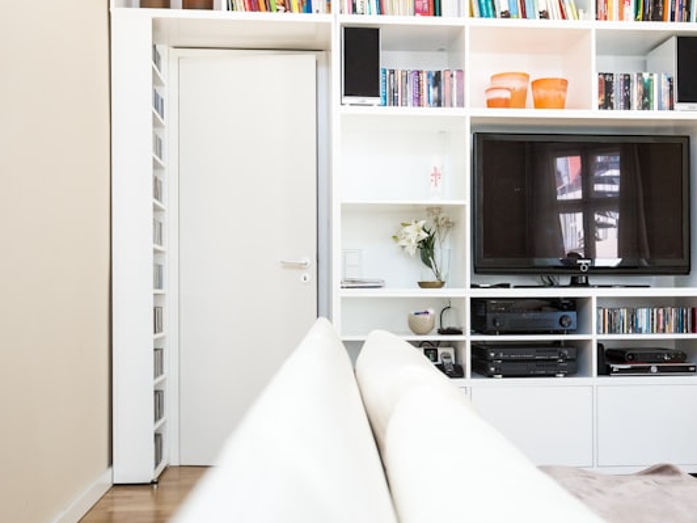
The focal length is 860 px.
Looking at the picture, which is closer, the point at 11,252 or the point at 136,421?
the point at 11,252

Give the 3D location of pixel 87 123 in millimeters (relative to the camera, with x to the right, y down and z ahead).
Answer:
(-1104, -586, 3763)

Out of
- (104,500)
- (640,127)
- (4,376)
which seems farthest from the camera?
(640,127)

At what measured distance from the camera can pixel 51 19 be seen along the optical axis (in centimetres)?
330

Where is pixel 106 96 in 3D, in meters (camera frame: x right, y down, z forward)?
(-1.12, -0.77, 4.11)

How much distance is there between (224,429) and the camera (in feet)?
15.2

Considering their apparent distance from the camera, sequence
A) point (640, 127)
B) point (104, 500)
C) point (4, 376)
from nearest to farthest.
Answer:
point (4, 376)
point (104, 500)
point (640, 127)

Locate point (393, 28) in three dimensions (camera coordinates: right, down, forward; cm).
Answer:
(23, -117, 429)

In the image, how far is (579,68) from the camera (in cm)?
434

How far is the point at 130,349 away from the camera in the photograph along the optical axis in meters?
4.11

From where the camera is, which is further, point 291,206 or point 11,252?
point 291,206

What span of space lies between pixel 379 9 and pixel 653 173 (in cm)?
166

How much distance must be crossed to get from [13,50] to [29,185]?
44 centimetres

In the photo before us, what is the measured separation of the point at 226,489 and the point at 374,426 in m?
0.96

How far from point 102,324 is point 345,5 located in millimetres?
1898

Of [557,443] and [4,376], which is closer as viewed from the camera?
[4,376]

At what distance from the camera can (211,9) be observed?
170 inches

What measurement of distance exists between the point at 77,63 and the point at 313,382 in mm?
3055

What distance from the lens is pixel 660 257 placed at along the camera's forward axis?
438 centimetres

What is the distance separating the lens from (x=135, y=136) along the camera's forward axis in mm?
4159

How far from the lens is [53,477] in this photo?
324cm

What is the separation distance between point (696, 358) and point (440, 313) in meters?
1.37

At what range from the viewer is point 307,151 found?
4672mm
